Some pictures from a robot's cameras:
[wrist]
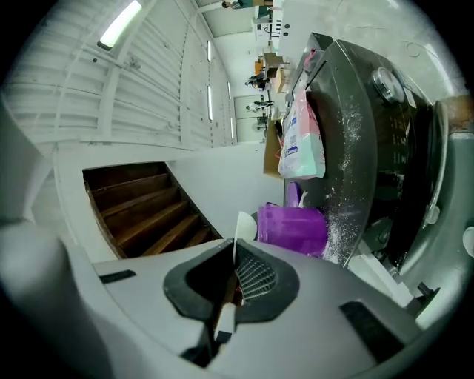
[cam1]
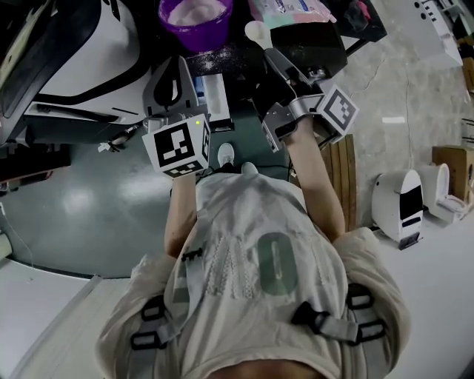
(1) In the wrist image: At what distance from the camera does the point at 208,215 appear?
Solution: 1.75 metres
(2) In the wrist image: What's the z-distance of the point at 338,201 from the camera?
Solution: 0.18 metres
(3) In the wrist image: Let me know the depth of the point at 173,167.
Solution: 1.71 metres
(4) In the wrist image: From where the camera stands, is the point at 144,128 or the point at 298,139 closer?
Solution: the point at 298,139
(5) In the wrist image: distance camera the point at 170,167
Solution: 1.71 metres
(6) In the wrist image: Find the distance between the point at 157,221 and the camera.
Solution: 1.05 metres
